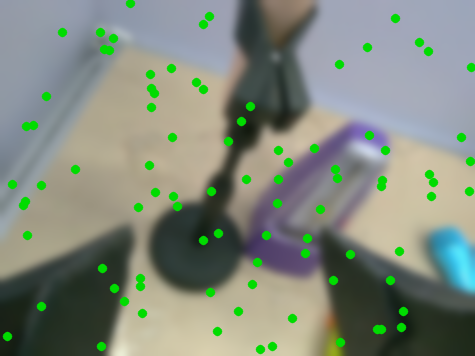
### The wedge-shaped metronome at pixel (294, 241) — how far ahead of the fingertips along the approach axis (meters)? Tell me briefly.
0.103 meters.

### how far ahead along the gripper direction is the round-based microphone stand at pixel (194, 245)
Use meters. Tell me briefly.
The round-based microphone stand at pixel (194, 245): 0.109 meters.

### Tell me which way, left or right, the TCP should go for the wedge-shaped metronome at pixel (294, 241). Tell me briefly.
Right.

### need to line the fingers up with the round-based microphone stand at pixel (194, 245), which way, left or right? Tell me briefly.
Left, judging by the image.

